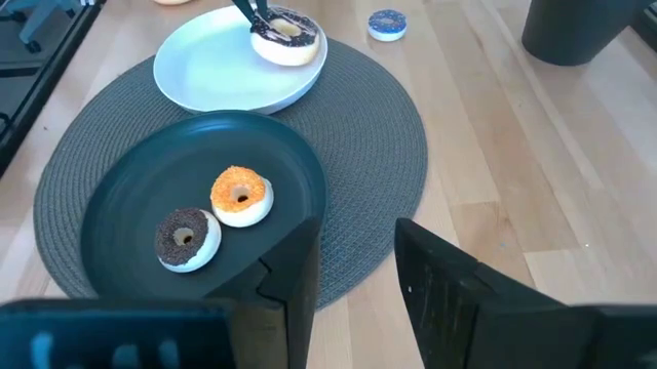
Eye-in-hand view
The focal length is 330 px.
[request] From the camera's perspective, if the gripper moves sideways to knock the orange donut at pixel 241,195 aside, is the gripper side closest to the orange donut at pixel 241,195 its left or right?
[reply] left
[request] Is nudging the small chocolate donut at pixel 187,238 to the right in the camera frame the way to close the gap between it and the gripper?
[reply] yes
